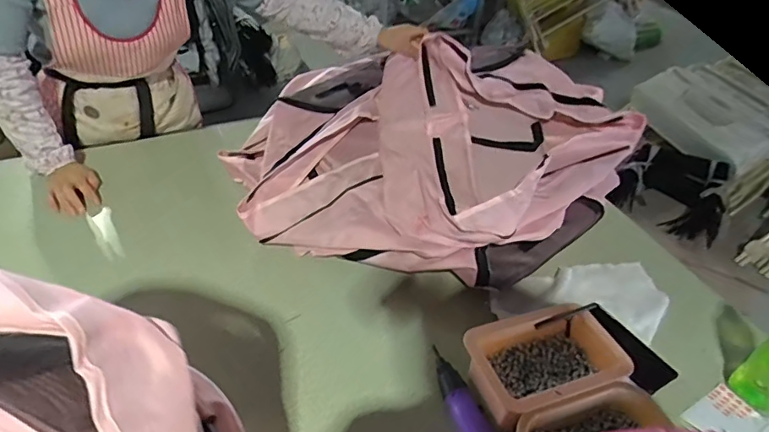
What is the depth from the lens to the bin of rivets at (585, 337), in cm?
73.8
